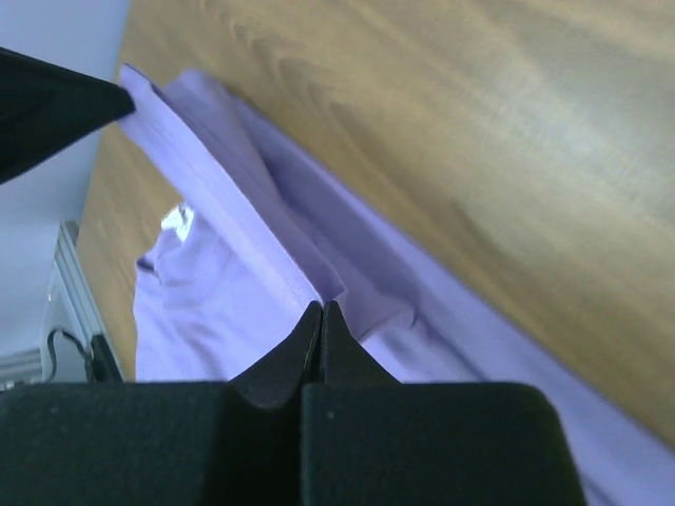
depth from camera for the spot at pixel (526, 312)
Reply in plain English.
Answer:
Measured from the camera, the spot at pixel (526, 312) is 16.5 cm away.
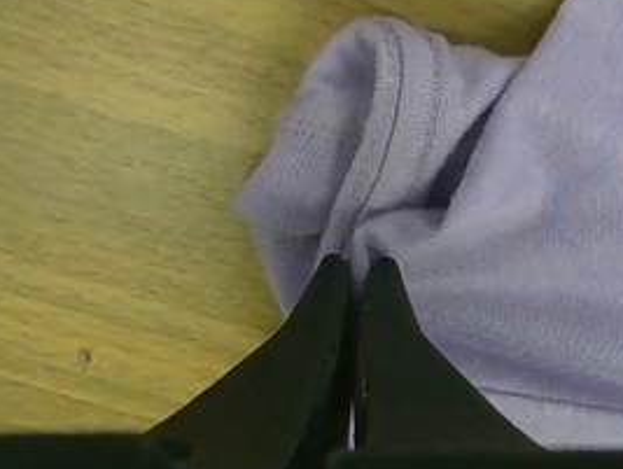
depth from camera for the spot at pixel (54, 213)
Reply in plain English.
Answer:
Measured from the camera, the spot at pixel (54, 213) is 16.6 cm away.
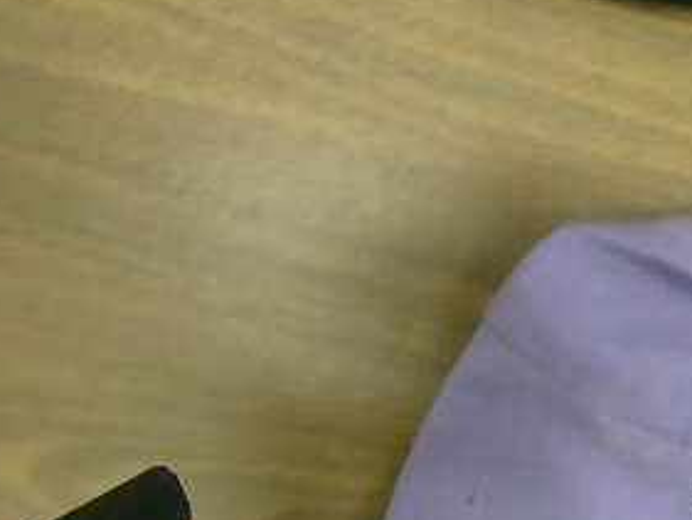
depth from camera for the spot at pixel (311, 513)
Reply in plain English.
Answer:
Measured from the camera, the spot at pixel (311, 513) is 19.6 cm away.
